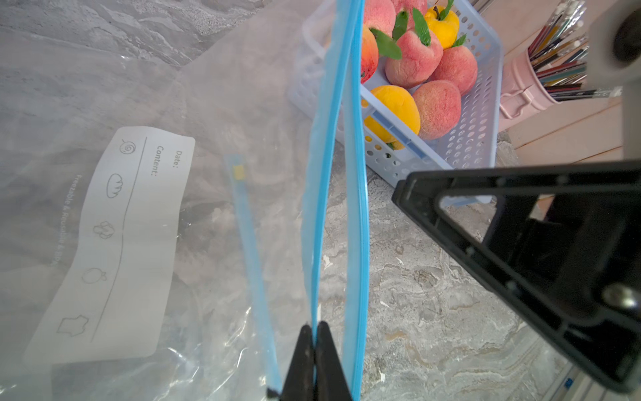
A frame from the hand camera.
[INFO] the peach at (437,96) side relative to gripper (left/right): right
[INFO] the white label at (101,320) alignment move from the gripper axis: 5.8 in left / 1.9 in down
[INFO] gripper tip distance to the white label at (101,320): 6.4 in
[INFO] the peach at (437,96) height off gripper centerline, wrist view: 2.9 in up
